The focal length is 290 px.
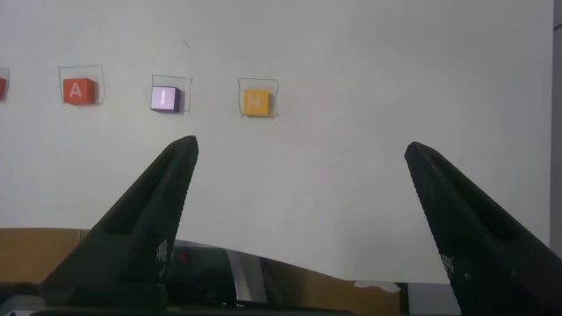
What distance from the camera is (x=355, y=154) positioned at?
35.1 centimetres

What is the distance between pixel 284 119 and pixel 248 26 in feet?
0.415

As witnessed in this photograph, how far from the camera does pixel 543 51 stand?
0.348 meters

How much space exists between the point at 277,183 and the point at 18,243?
1.120 feet

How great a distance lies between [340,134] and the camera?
352 mm

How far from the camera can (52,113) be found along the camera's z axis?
36.1 cm

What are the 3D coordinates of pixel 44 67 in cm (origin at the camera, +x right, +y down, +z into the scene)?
(-30.2, -12.1, 36.3)

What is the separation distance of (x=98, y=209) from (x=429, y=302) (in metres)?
0.467

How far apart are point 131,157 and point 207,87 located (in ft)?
0.429

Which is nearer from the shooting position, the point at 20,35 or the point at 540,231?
the point at 540,231

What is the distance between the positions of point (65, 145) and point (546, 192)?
0.601 m

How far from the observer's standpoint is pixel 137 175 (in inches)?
14.08

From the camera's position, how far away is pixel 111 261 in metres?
0.069

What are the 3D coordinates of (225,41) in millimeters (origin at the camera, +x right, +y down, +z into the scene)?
(-68, -151, 358)

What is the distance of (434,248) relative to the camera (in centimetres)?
34.5

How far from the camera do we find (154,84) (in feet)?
1.177

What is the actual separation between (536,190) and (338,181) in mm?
242

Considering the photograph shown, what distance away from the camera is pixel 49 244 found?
1.182 ft

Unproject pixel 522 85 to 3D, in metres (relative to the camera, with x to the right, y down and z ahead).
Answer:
(0.301, -0.093, 0.348)
